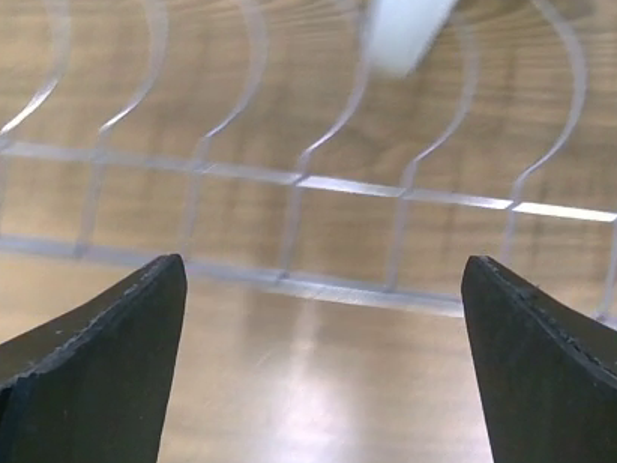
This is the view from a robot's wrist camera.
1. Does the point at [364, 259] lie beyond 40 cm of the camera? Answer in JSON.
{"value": false}
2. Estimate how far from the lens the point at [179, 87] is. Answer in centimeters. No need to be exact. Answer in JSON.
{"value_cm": 29}
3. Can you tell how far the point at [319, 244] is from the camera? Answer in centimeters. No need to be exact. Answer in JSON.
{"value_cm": 27}
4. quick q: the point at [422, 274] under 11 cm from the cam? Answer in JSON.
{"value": false}
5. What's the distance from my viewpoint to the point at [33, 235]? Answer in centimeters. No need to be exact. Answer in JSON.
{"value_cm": 28}
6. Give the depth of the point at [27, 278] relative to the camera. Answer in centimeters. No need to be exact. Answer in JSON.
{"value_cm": 28}
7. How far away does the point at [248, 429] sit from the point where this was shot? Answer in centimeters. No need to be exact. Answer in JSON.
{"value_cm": 25}
